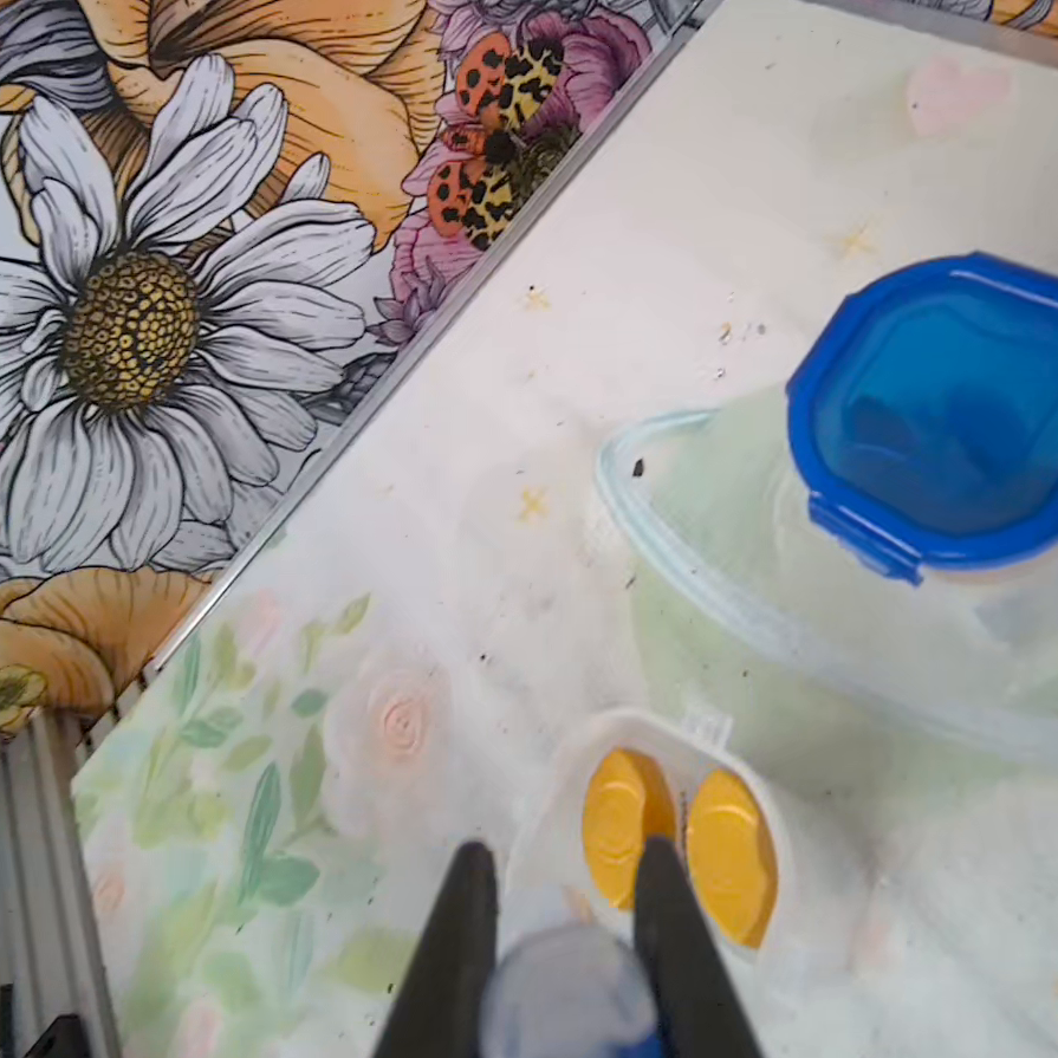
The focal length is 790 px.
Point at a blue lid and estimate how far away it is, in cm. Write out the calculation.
Position in the image: (971, 429)
Edge pixels: (942, 259), (999, 565)
Span in pixels = √((999 − 942)² + (565 − 259)²) = 311 px
Real span ≈ 8.2 cm
Depth = focal length × real span ÷ span in pixels = 790 × 8.2 ÷ 311 = 20.8 cm
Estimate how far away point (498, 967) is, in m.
0.071
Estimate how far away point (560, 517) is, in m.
0.436
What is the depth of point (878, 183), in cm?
41.9
